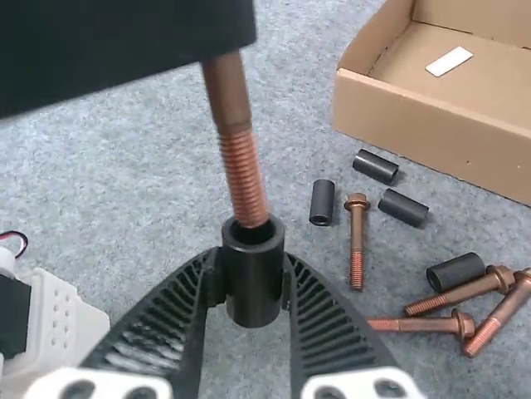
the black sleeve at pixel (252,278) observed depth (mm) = 119
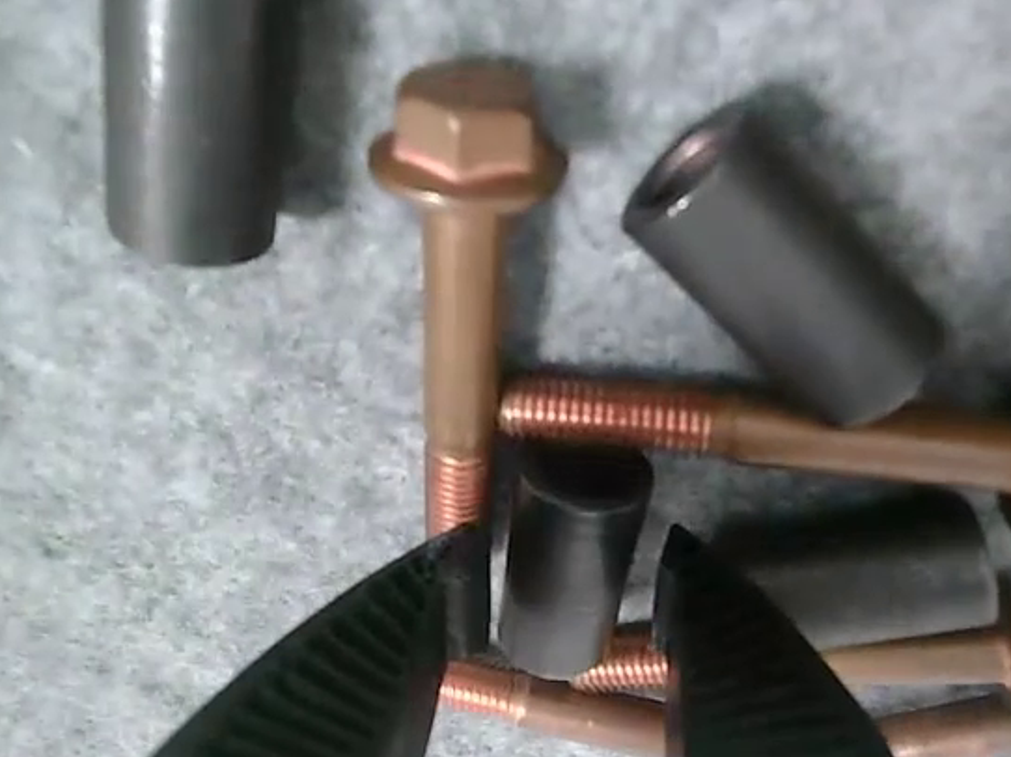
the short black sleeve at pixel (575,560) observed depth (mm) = 107
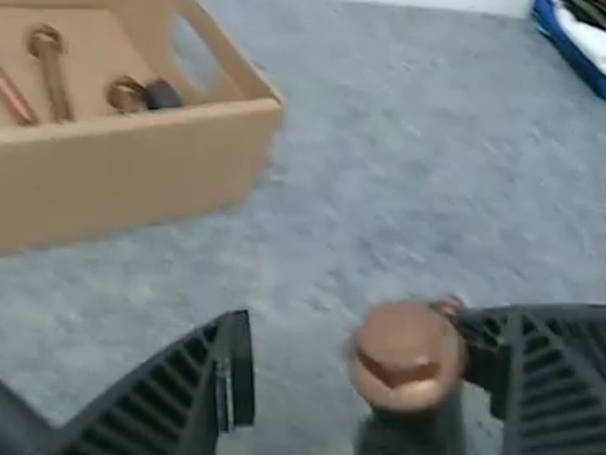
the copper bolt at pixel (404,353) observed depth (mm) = 125
